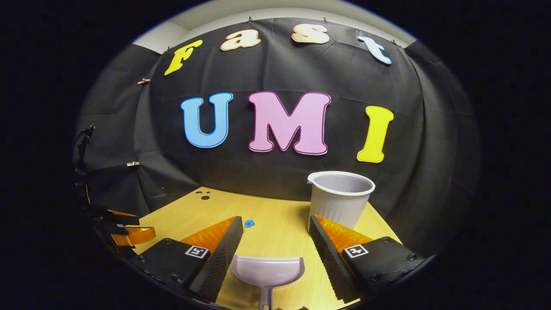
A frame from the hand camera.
Looking at the spot at [295, 103] and the spot at [280, 206], the camera sits closer to the spot at [295, 103].
The camera is separated from the spot at [323, 75] by 50.2 centimeters.
Looking through the camera, the spot at [354, 95] is about 50.2 centimeters away.
